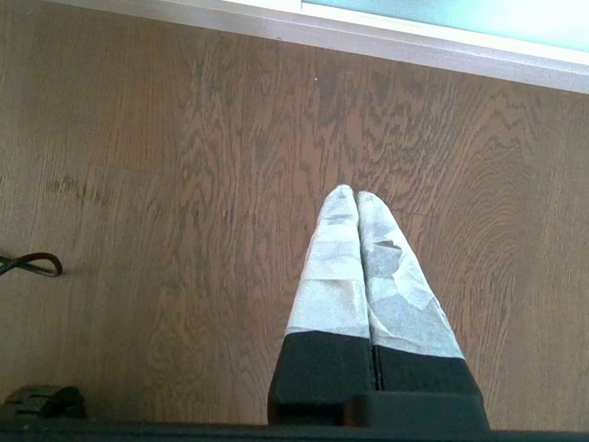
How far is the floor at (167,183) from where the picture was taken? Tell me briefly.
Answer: 57.7 cm or so.
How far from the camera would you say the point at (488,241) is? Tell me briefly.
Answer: Depth: 57.1 cm.
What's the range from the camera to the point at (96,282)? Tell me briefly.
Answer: About 58.1 cm.
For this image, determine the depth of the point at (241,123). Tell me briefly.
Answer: Maybe 57.4 cm.
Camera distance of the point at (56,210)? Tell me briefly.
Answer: Its depth is about 58.1 cm.
